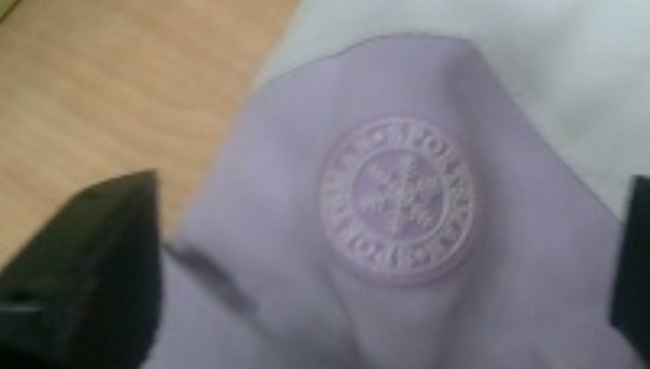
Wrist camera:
<question>depth check: the point at [531, 89] vs the point at [211, 8], which is farther</question>
<answer>point at [211, 8]</answer>
<question>quick q: the point at [59, 234] under 10 centimeters from the cam?</question>
<answer>Yes</answer>
<question>Find the distance between the point at [169, 215] and the camera. Answer in centimeters. A rough figure will do. Leave out the unit.</question>
<answer>22</answer>
<question>Tell which is farther away: the point at [279, 8] or the point at [289, 98].</question>
<answer>point at [279, 8]</answer>
<question>Distance of the point at [635, 250] from the lens (centimeters)? A rough figure will do. Leave out the unit.</question>
<answer>9</answer>
<question>Measure the point at [59, 234] to the point at [169, 215], straight line. Answer in centimeters. A rough figure will do. Leave out the unit.</question>
<answer>14</answer>
<question>From the point at [531, 89], how far is the point at [635, 250] (centimeters)? A rough figure will do. Leave out the unit.</question>
<answer>5</answer>
